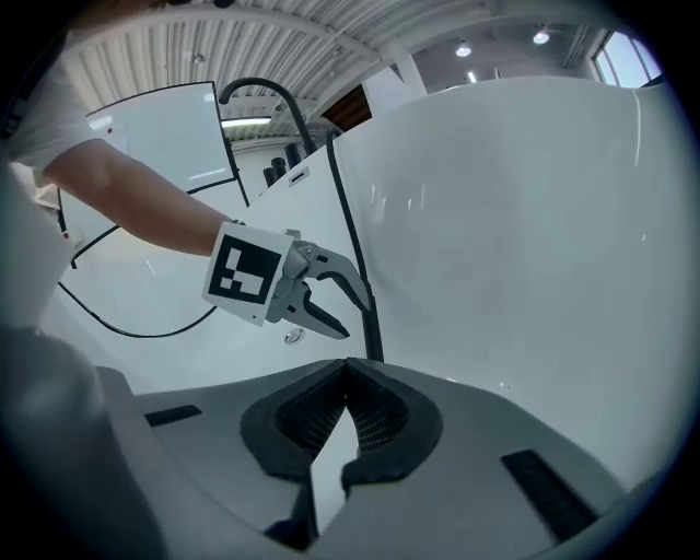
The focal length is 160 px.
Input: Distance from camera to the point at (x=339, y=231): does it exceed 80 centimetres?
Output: Nope
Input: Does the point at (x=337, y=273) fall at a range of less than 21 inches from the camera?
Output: Yep
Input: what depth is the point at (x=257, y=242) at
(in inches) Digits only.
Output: 5.2
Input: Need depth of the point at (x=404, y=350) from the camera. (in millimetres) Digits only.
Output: 318
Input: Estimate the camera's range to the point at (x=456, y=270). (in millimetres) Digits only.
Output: 230
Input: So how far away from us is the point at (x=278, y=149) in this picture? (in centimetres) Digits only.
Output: 357.6
